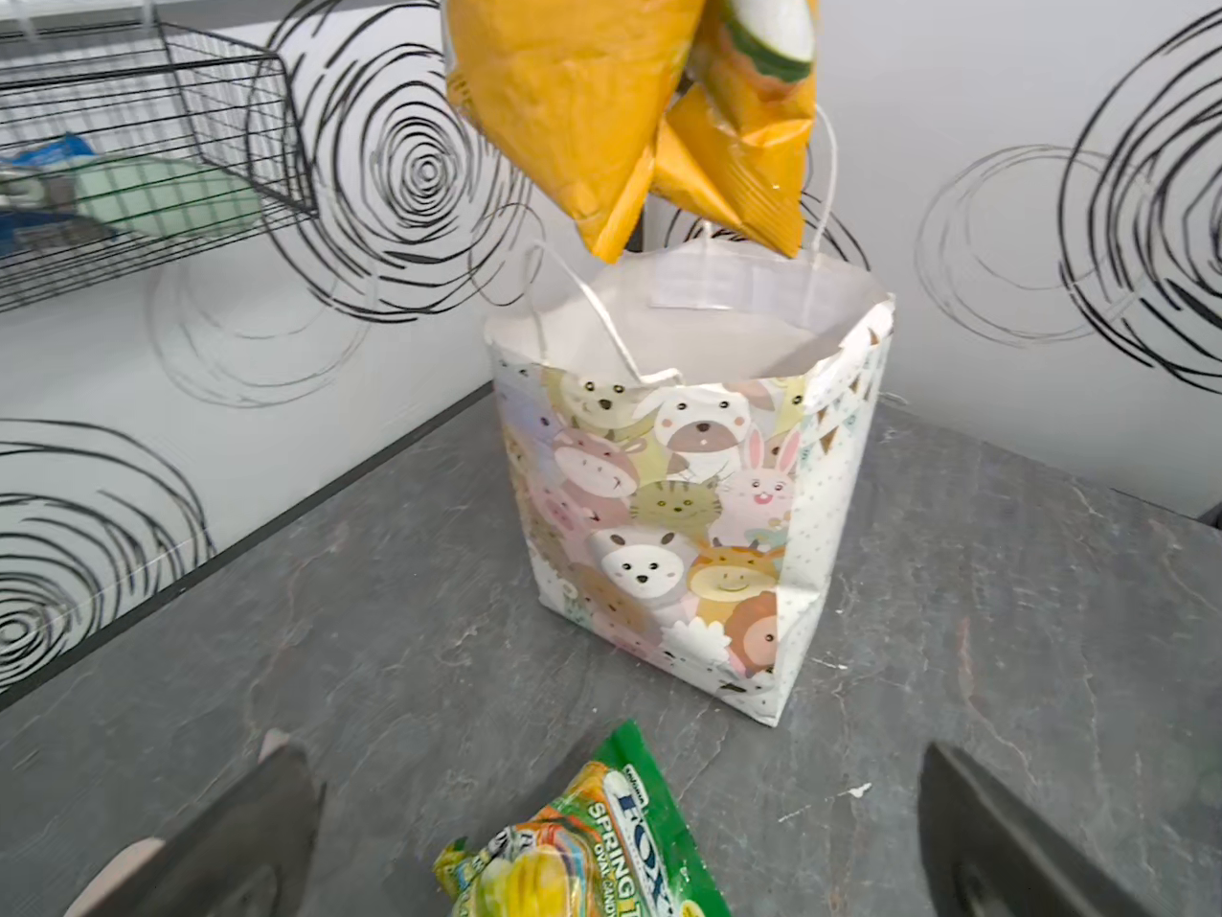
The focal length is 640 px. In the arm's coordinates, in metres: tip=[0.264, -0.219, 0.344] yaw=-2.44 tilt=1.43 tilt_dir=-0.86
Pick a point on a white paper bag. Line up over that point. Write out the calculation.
White paper bag: pixel (686, 389)
Where the gripper would land: below the image
Offset right in the image ~ 0.032 m
Offset up in the image ~ 0.222 m
Image right, in the arm's axes = (cos(yaw), sin(yaw)) = (cos(-2.44), sin(-2.44)) = (-0.764, -0.645)
Image up, in the arm's axes = (-sin(yaw), cos(yaw)) = (0.645, -0.764)
Move = offset right * image right + offset up * image up = 0.032 * (-0.764, -0.645) + 0.222 * (0.645, -0.764) = (0.119, -0.190) m
Target = tip + move = (0.264, -0.219) + (0.119, -0.190) = (0.383, -0.409) m
Distance to move = sqrt(0.119**2 + (-0.190)**2) = 0.224 m
Lined up before the move (within 0.02 m)? 0.224 >= 0.02, so no
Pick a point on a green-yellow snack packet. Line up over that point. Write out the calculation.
Green-yellow snack packet: pixel (590, 888)
Where the gripper would land: below the image
Offset right in the image ~ -0.021 m
Offset up in the image ~ 0.088 m
Image right, in the arm's axes = (cos(yaw), sin(yaw)) = (cos(-2.44), sin(-2.44)) = (-0.764, -0.645)
Image up, in the arm's axes = (-sin(yaw), cos(yaw)) = (0.645, -0.764)
Move = offset right * image right + offset up * image up = -0.021 * (-0.764, -0.645) + 0.088 * (0.645, -0.764) = (0.073, -0.054) m
Target = tip + move = (0.264, -0.219) + (0.073, -0.054) = (0.337, -0.273) m
Distance to move = sqrt(0.073**2 + (-0.054)**2) = 0.091 m
Lined up before the move (within 0.02 m)? 0.091 >= 0.02, so no
